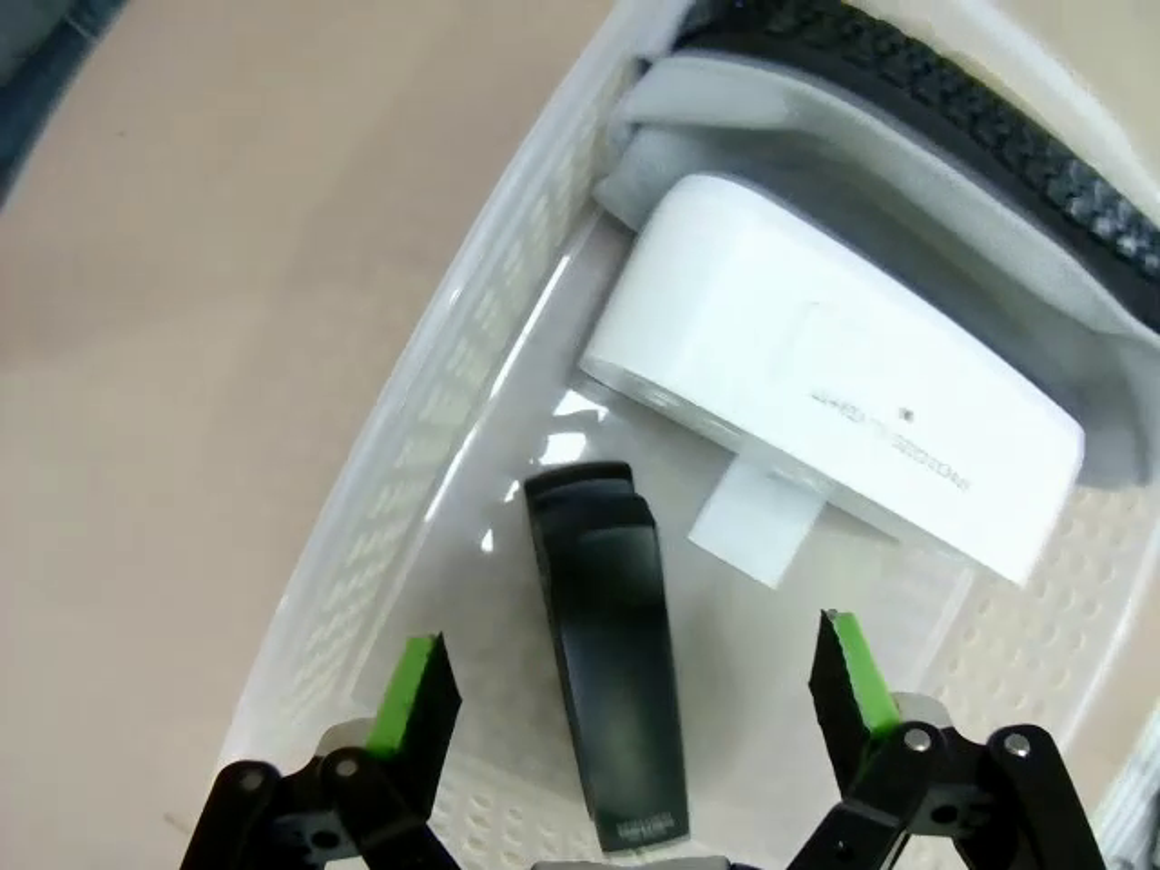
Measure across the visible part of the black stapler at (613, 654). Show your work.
Actual size ~ 3.1 cm
Endpoints: (557, 666), (670, 644)
Apparent size = sqrt((670 - 557)**2 + (666 - 644)**2) = 115 px
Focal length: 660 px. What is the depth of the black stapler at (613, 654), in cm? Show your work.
Depth = focal length * actual size / apparent size = 660 * 3.1 / 115 = 17.8 cm
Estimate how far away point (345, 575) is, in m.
0.14
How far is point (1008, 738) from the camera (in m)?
0.08
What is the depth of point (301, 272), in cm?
19.4
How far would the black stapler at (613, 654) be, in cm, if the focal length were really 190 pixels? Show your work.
Depth = focal length * actual size / apparent size = 190 * 3.1 / 115 = 5.1 cm
